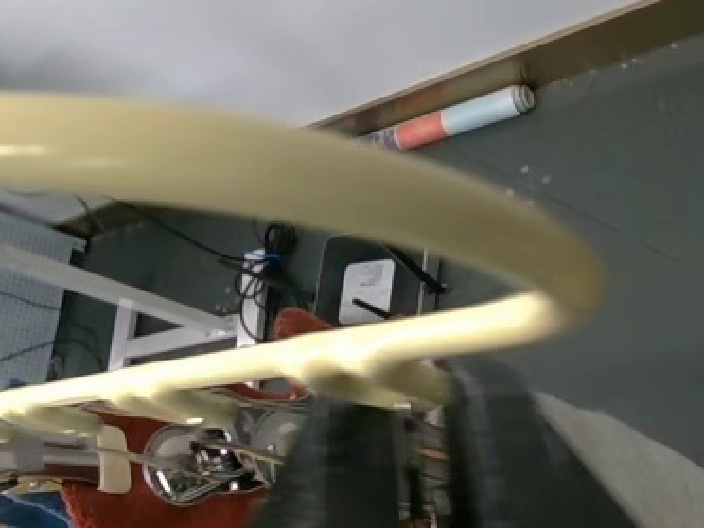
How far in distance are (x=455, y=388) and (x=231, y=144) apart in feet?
0.122

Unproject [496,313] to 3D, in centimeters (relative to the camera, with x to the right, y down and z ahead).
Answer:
(1.4, 0.5, 7.1)

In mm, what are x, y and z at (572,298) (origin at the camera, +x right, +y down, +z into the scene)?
(21, 3, 69)

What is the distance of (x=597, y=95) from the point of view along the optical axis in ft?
3.652

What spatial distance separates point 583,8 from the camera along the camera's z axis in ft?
3.370

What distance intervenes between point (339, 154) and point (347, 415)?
0.030 m

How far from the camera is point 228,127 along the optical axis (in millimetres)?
56

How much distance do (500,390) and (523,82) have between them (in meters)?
1.180

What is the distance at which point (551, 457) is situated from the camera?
71 mm

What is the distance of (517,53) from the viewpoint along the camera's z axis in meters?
1.125

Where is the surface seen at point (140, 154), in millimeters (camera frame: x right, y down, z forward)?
(-15, -8, 54)

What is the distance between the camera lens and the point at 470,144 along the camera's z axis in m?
1.235

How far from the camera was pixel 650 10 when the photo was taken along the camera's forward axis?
100.3 cm

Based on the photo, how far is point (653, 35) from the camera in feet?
3.447

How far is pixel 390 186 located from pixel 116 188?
0.021m

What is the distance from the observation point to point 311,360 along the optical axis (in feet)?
0.252
